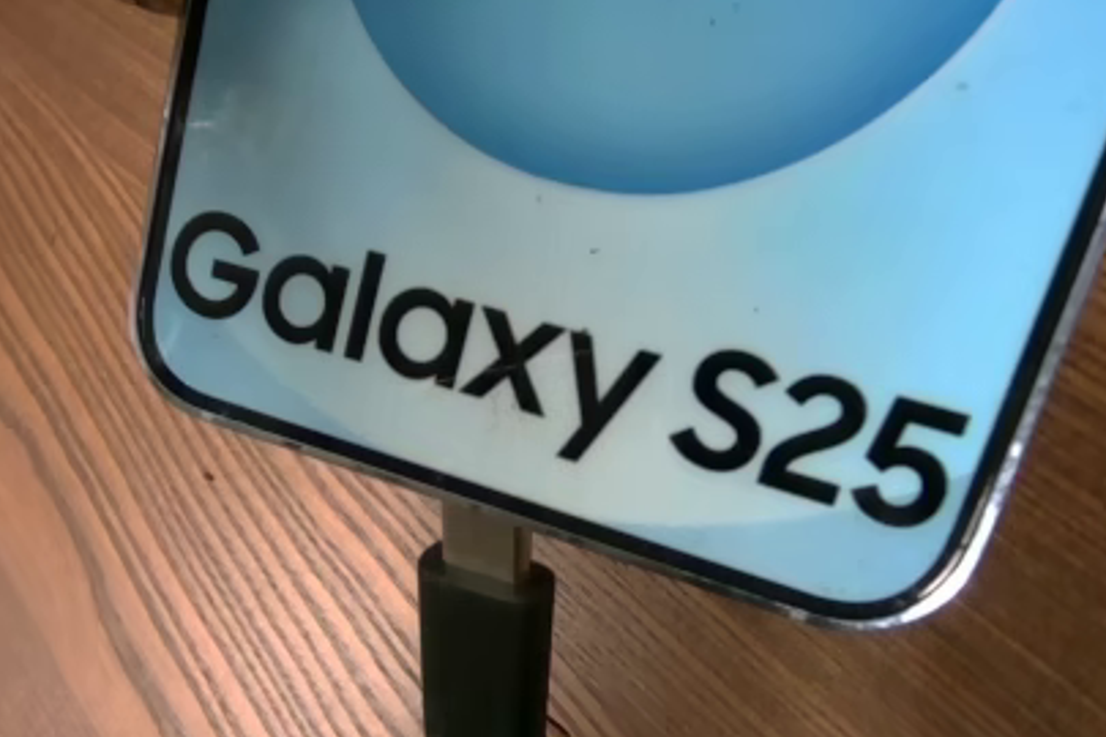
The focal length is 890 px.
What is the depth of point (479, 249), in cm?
6.8
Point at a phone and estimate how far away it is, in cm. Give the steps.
Position in the image: (621, 255)
Opposite edges: (137, 309), (1077, 309)
Span in the image = 1077 − 137 = 940 px
True span ≈ 7.2 cm
Depth = focal length × true span / span in the image = 890 × 7.2 / 940 = 6.8 cm
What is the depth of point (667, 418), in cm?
6.5
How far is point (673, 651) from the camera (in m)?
0.207
